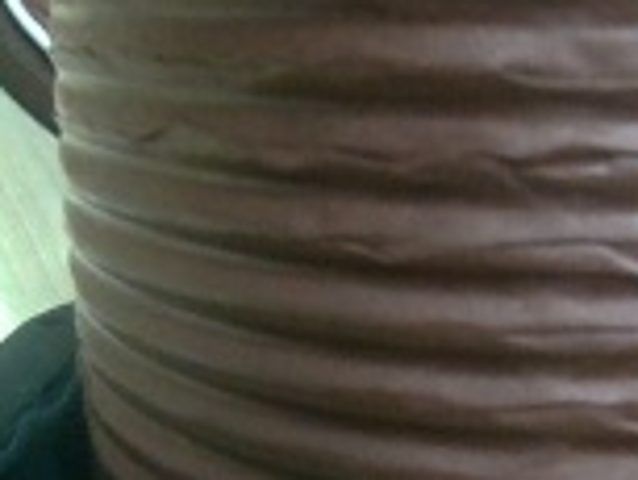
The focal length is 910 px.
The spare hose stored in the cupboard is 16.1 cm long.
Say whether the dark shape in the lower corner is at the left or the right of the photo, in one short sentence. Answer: It is at the left.
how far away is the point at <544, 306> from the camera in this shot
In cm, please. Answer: 4.9 cm
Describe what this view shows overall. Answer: A brown surface with many roughly horizontal ridges and some wrinkles fills most of this blurry close-up. A pale greenish area and some dark shapes show along the left edge.
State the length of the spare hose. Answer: 16.1 cm
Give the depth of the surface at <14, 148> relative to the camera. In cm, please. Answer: 25.8 cm
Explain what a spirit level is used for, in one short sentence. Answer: It is used to check whether a surface is level or upright.
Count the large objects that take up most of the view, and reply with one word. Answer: One
